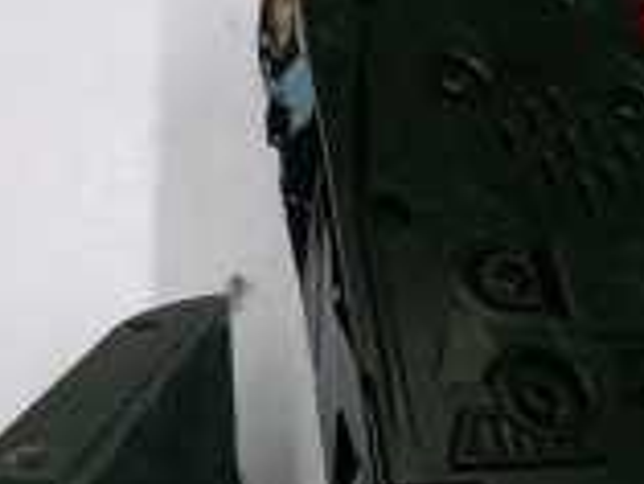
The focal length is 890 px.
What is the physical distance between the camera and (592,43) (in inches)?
4.47

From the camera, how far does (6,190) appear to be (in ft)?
0.47

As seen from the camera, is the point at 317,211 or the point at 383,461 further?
the point at 317,211

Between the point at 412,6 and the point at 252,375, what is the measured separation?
56 millimetres

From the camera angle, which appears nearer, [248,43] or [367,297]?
[367,297]

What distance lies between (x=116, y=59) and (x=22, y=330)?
0.167 ft

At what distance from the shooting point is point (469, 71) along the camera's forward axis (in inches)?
4.10

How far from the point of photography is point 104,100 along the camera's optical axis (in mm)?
154

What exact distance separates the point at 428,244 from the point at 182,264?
58mm

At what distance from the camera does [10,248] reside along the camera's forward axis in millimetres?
139

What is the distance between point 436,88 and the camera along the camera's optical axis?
102mm

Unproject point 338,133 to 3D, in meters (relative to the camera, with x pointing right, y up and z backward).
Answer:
(0.002, 0.012, -0.097)

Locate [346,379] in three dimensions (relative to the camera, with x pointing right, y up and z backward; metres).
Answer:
(0.003, -0.013, -0.085)

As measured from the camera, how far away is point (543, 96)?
104 mm

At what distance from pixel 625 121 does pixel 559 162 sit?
1.3 cm

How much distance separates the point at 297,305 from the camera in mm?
136

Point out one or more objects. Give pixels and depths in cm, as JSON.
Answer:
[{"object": "black toy car", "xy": [555, 260], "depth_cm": 9.0}]

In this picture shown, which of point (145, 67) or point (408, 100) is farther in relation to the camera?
point (145, 67)
